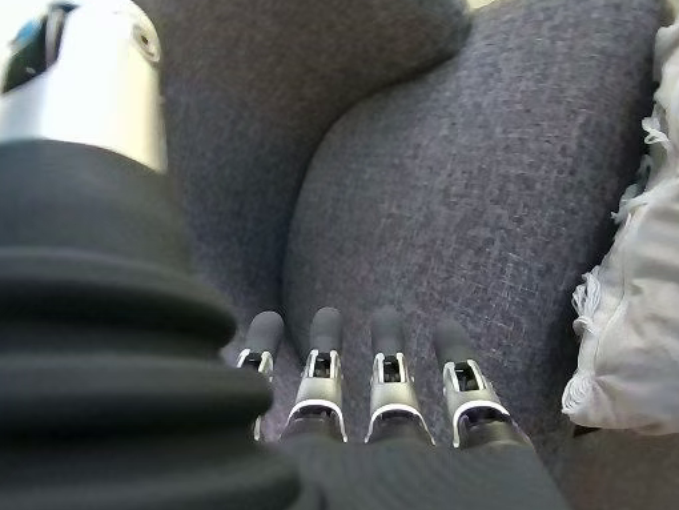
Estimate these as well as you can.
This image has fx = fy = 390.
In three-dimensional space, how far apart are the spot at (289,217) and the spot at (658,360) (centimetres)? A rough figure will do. 62cm
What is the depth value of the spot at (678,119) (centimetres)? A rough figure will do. 30cm
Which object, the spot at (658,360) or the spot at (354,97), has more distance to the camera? the spot at (354,97)
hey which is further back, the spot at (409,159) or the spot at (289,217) the spot at (289,217)
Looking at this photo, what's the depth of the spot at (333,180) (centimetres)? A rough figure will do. 66cm
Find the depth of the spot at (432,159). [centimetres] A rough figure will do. 46cm
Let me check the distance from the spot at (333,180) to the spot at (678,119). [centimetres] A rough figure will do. 45cm
